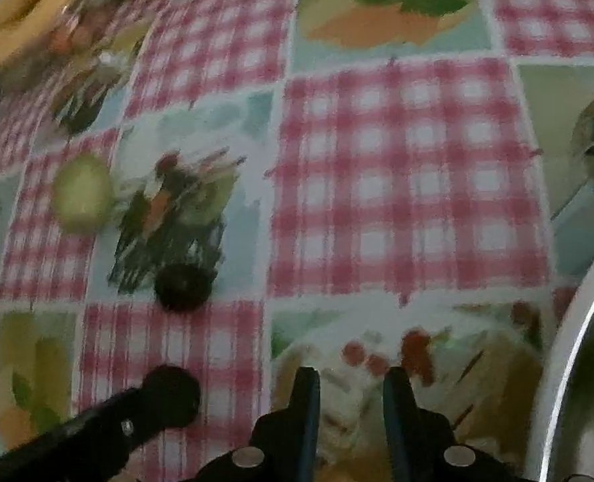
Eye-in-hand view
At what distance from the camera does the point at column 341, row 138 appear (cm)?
~19.7 cm.

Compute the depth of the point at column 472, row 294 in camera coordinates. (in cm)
~15.2 cm.

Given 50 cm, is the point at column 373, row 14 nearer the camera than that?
Yep.

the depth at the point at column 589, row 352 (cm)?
~11.3 cm.

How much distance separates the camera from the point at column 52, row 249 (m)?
~0.252 m.

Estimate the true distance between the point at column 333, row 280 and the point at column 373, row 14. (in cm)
~16.4 cm.

